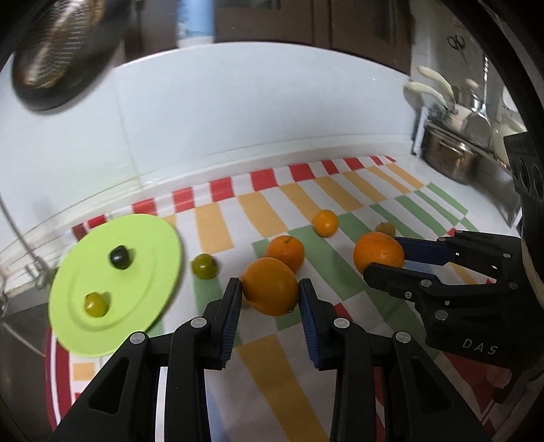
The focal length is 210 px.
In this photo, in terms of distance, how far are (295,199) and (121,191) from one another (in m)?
0.287

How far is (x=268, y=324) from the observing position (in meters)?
0.175

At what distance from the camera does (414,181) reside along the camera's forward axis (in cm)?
37.2

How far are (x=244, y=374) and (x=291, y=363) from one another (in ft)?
0.129

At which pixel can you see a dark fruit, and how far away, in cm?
(120, 257), 20.3 cm

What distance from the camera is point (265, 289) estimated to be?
0.111m

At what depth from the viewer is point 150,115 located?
233mm

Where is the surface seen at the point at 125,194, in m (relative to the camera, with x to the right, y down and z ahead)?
(-0.233, -0.058, 0.276)

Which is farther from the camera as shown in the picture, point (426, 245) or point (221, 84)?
point (221, 84)

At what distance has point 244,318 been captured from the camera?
0.179 meters

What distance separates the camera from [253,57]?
237 millimetres

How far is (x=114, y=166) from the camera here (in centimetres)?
25.0

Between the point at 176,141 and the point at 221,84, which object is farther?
the point at 176,141

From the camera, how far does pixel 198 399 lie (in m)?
0.041

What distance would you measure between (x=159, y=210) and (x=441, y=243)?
360mm

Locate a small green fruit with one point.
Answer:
(95, 304)

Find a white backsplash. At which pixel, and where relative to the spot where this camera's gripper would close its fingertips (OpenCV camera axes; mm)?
(238, 112), offset (-49, -222, 160)

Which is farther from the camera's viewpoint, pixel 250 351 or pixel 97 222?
pixel 97 222

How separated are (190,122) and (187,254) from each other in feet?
0.643

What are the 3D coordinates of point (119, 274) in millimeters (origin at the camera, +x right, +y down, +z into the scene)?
(-187, 54, 207)
